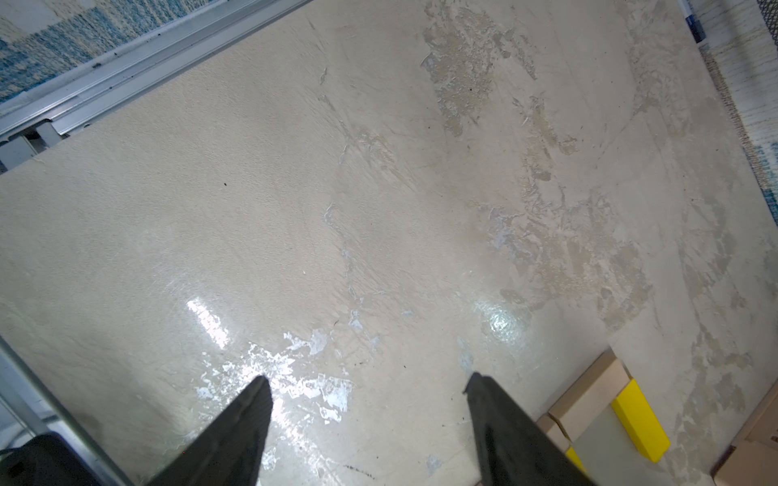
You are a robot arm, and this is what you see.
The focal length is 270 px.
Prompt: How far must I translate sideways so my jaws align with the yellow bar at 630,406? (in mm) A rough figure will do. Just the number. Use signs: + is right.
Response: 263

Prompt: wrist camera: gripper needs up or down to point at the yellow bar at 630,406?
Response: down

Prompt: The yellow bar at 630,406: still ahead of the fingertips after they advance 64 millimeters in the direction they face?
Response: yes

